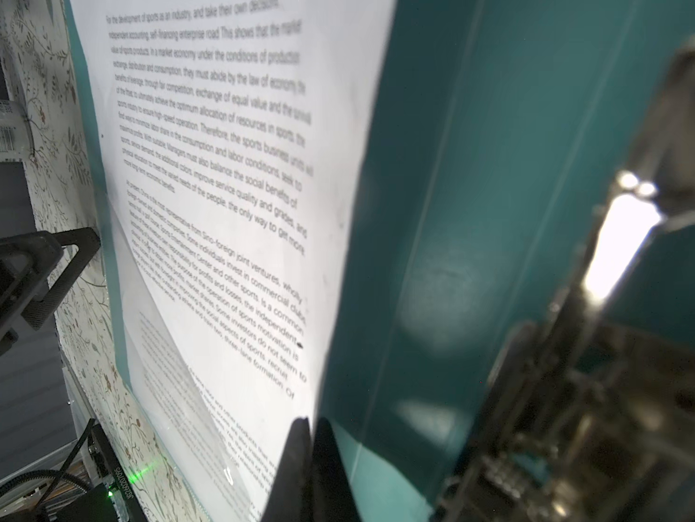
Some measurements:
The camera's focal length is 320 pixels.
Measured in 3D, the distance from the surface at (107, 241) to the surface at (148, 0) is 0.160 meters.
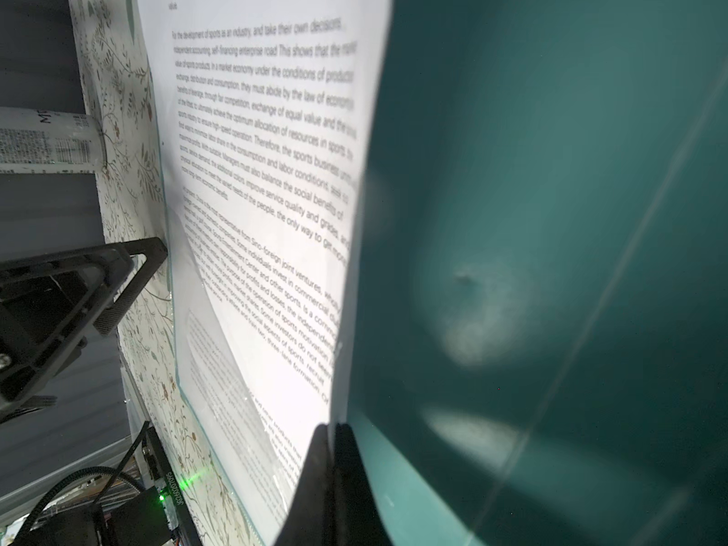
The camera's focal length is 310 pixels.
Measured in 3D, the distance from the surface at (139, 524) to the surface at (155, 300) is 0.263 meters.
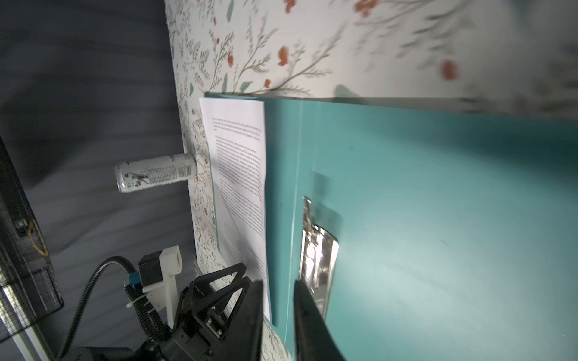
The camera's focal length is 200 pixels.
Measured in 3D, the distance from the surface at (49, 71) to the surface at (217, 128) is 0.354 meters.
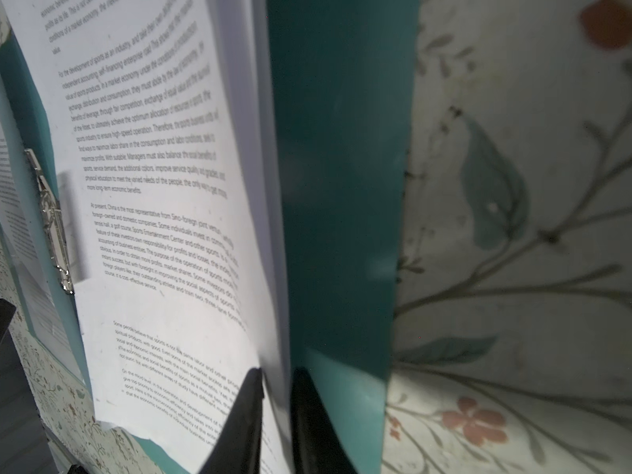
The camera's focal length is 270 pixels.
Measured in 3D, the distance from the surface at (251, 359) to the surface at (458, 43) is 0.116 meters.
